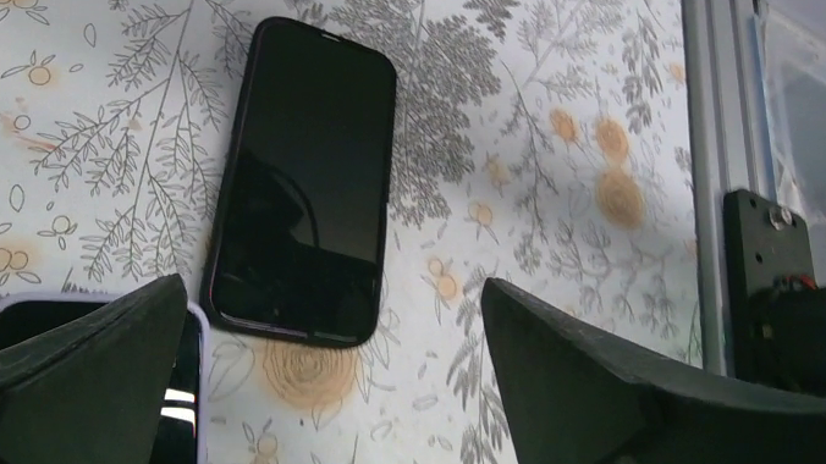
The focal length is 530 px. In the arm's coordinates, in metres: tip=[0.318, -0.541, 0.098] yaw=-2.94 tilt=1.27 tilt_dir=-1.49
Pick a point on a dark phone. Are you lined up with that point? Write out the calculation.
Dark phone: pixel (296, 255)
Going straight down, the gripper lands at: (269, 329)
Offset right in the image ≈ 0.010 m
Offset up in the image ≈ 0.032 m
Image right, in the arm's axes = (cos(yaw), sin(yaw)) = (cos(-2.94), sin(-2.94)) = (-0.980, -0.200)
Image up, in the arm's axes = (-sin(yaw), cos(yaw)) = (0.200, -0.980)
Move = offset right × image right + offset up × image up = 0.010 × (-0.980, -0.200) + 0.032 × (0.200, -0.980) = (-0.003, -0.033) m
Target = tip + move = (0.318, -0.541) + (-0.003, -0.033) = (0.315, -0.574) m
Length of the move = √((-0.003)² + (-0.033)²) = 0.033 m
Lined up (within 0.02 m)? 0.033 ≥ 0.02, so no
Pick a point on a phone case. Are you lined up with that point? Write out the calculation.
Phone case: pixel (33, 297)
Going straight down, the gripper lands at: (269, 329)
Offset right in the image ≈ -0.085 m
Offset up in the image ≈ 0.005 m
Image right, in the arm's axes = (cos(yaw), sin(yaw)) = (cos(-2.94), sin(-2.94)) = (-0.980, -0.200)
Image up, in the arm's axes = (-sin(yaw), cos(yaw)) = (0.200, -0.980)
Move = offset right × image right + offset up × image up = -0.085 × (-0.980, -0.200) + 0.005 × (0.200, -0.980) = (0.084, 0.012) m
Target = tip + move = (0.318, -0.541) + (0.084, 0.012) = (0.402, -0.529) m
Length of the move = √(0.084² + 0.012²) = 0.085 m
Lined up (within 0.02 m)? 0.085 ≥ 0.02, so no
